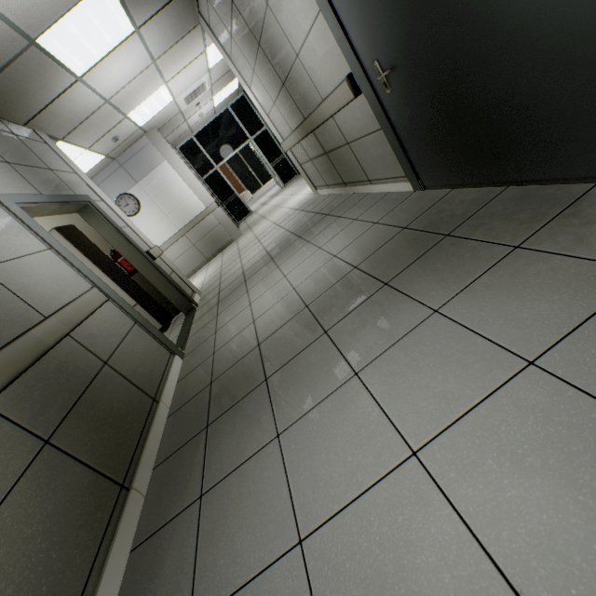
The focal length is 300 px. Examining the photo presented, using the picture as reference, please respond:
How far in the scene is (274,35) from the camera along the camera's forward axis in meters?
3.15

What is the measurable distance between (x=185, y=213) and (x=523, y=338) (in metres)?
8.30

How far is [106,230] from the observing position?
13.9 ft

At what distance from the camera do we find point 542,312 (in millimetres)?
1121

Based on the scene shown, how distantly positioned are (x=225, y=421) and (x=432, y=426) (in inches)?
50.8

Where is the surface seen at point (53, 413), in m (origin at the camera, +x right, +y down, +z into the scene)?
(-1.40, 0.66, 1.70)

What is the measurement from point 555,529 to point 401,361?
722 millimetres

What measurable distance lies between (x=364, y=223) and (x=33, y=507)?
3026 mm

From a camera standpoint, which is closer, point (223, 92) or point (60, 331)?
point (60, 331)

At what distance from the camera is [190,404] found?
2373 mm

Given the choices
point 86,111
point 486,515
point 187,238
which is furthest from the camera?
point 187,238

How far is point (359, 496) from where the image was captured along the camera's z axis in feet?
3.37

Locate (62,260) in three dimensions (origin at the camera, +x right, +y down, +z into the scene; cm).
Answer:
(-217, -35, 275)

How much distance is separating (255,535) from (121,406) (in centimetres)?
150

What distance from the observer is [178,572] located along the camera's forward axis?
1252mm

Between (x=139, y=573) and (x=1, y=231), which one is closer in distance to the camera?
(x=139, y=573)

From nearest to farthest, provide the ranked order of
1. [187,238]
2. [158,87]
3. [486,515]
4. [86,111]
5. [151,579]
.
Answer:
[486,515] < [151,579] < [86,111] < [158,87] < [187,238]

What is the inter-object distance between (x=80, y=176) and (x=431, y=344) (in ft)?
17.7

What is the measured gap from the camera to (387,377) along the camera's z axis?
134 cm

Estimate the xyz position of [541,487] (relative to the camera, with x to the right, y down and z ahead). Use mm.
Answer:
(624, 486, 764)

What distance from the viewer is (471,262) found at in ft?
5.19

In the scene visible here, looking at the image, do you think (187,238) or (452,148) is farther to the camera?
(187,238)

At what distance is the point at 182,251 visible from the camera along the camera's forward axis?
832cm
